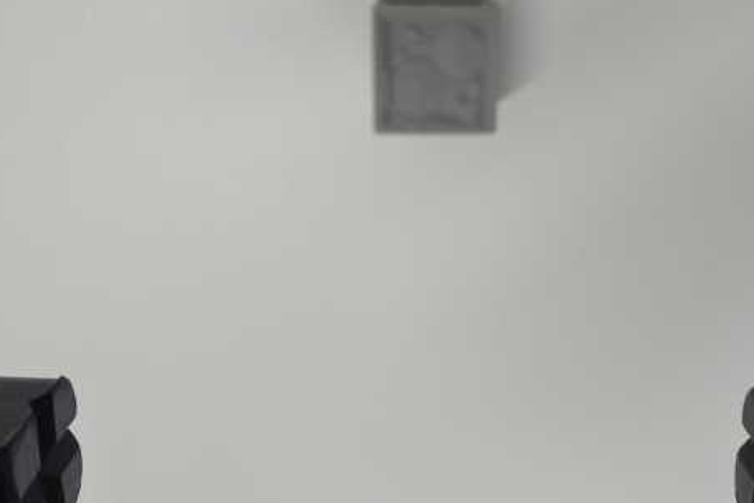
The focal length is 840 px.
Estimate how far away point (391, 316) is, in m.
0.449
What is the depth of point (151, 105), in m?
0.415
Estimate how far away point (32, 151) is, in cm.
42.2
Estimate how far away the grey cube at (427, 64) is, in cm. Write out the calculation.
True span ~ 5.2 cm
Opposite edges: (374, 64), (496, 64)
Span in the image = 496 - 374 = 122 px
Distance from the camera = focal length * true span / span in the image = 840 * 5.2 / 122 = 35.8 cm
